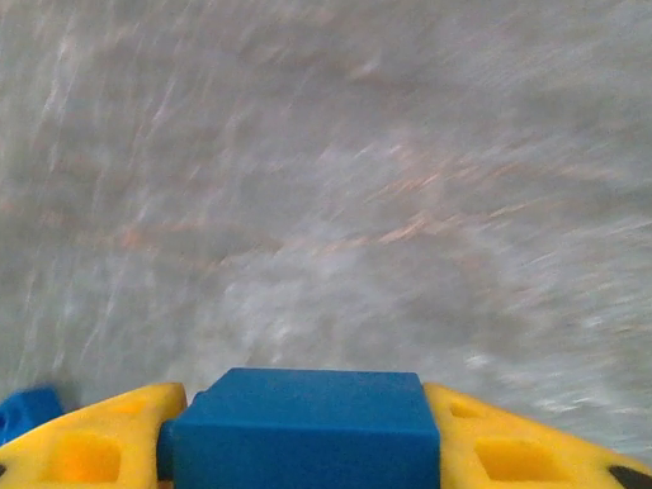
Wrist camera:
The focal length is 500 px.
whether the sharp blue lego at (296, 452) is farther from the viewer than the surface at (402, 233)
Reply YES or NO. -> NO
what depth is the surface at (575, 52) at
Reply in plain English. -> 185 mm.
How far into the scene is the table at (336, 155), counting from the camera? Reply in plain English. -> Roughly 199 mm.
In this picture, how far from the camera is the surface at (320, 347)? Reply in plain English. -> Close to 190 mm.
Find the depth of the surface at (222, 61). Reply in plain English. -> 215 mm from the camera.
Any idea how far the sharp blue lego at (296, 452) is from the table at (336, 155)? Reply in plain English. -> roughly 146 mm
